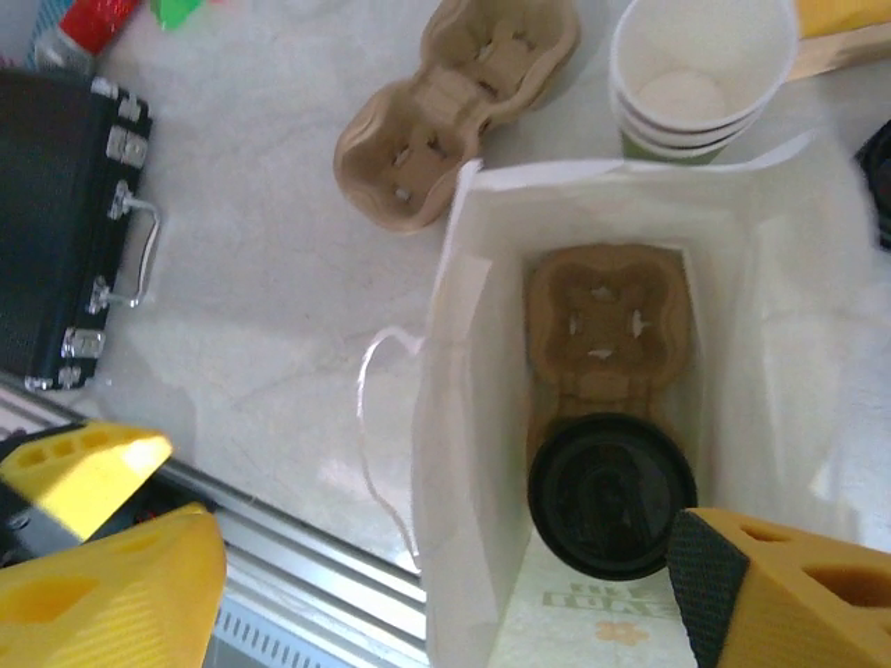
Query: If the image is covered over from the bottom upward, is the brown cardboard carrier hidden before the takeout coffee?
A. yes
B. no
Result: B
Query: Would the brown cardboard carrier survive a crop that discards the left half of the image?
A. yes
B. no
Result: A
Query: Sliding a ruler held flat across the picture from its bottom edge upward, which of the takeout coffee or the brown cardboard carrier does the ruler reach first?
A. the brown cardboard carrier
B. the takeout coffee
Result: B
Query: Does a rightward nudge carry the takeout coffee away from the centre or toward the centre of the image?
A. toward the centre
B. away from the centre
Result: B
